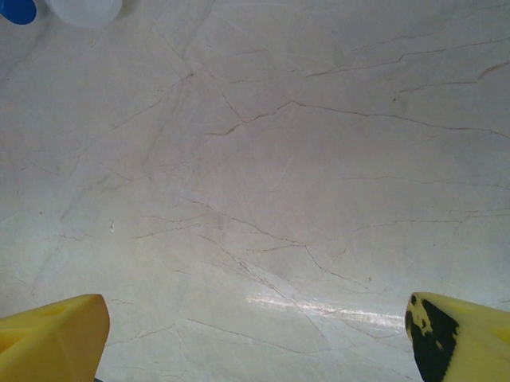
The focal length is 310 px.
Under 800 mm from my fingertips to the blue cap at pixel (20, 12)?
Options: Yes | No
Yes
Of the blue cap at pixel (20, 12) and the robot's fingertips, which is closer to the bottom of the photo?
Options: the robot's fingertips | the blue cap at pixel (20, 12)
the robot's fingertips
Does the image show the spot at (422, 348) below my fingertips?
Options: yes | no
yes
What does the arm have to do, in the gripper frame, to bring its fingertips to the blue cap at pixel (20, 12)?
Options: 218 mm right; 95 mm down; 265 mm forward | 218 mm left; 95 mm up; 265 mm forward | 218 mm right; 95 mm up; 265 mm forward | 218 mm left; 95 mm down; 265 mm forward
218 mm left; 95 mm up; 265 mm forward
